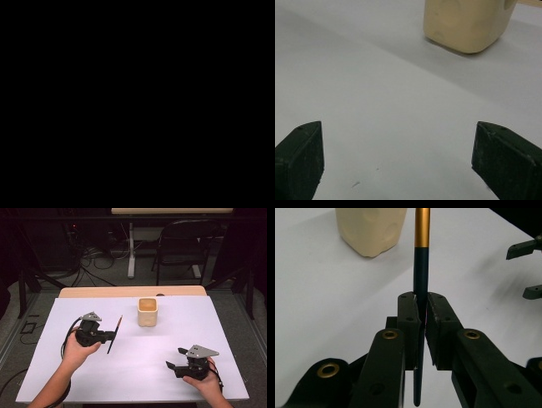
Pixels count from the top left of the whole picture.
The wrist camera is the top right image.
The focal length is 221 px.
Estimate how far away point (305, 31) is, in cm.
31.6
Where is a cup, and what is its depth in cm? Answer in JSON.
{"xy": [466, 23], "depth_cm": 22.3}
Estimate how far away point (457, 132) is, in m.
0.180
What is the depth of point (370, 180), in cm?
15.6
